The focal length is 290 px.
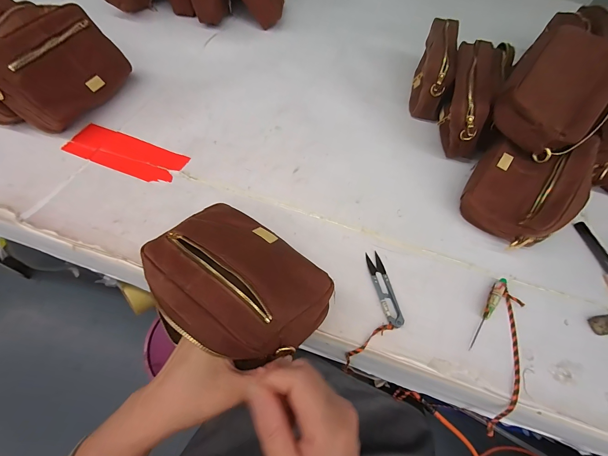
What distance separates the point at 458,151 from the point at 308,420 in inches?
18.57

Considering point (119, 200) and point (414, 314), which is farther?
point (119, 200)

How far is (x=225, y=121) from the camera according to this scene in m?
0.531

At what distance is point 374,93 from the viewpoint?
604 millimetres

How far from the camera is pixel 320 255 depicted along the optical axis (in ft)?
1.297

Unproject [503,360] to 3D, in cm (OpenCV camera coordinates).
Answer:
(23.4, 15.5, 33.8)

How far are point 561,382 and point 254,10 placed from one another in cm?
87.8

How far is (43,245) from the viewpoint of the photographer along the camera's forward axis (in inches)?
15.23

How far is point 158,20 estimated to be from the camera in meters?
0.721

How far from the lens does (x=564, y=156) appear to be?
1.382 feet

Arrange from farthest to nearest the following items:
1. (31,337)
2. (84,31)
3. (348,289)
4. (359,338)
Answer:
(31,337) > (84,31) > (348,289) > (359,338)

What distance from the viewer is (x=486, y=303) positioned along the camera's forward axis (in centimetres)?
37.0

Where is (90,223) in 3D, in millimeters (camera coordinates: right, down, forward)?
(-284, -6, 384)

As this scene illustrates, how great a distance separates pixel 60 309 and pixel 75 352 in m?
0.207

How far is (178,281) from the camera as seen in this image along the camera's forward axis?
0.850 ft

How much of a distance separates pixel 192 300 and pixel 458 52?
0.574m

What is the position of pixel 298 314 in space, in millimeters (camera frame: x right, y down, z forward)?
(-5, 80, 265)

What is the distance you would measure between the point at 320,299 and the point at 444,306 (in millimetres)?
186

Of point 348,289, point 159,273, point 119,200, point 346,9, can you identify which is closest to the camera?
point 159,273

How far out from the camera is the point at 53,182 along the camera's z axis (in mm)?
421

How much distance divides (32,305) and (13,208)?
43.14 inches

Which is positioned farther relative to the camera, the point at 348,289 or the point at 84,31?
the point at 84,31

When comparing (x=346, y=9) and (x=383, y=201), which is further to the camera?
(x=346, y=9)
